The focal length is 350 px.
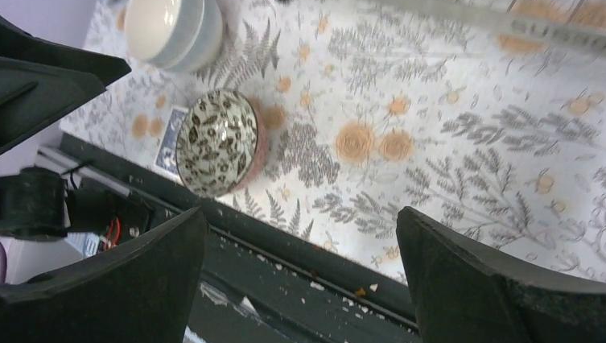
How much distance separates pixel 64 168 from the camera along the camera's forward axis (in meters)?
0.632

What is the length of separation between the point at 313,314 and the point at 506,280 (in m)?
0.292

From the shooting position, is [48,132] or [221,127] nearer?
[221,127]

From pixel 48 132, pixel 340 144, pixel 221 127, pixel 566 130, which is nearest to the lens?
pixel 566 130

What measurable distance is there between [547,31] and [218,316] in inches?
16.20

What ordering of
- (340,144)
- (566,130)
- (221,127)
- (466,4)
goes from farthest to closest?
(221,127)
(340,144)
(466,4)
(566,130)

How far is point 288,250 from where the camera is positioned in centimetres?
37.3

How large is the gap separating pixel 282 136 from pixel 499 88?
214 millimetres

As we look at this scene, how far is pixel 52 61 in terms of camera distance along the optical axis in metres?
0.286

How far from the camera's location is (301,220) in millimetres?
362

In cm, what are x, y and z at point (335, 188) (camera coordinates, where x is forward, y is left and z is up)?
(34.7, -3.3, -1.6)

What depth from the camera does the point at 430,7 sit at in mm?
319

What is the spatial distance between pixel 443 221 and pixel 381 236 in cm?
5.5

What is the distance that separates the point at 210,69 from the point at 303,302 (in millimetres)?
320

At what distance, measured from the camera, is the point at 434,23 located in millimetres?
322

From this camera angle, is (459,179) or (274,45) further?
(274,45)

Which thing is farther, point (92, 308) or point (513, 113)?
point (513, 113)

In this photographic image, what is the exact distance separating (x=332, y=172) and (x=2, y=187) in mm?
389

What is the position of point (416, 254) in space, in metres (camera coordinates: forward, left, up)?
(0.124, -0.041, -0.030)

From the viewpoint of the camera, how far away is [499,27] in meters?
0.290

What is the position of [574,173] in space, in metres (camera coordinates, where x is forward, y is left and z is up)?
(0.251, -0.197, -0.001)

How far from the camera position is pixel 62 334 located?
0.203 feet

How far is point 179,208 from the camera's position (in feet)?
1.531
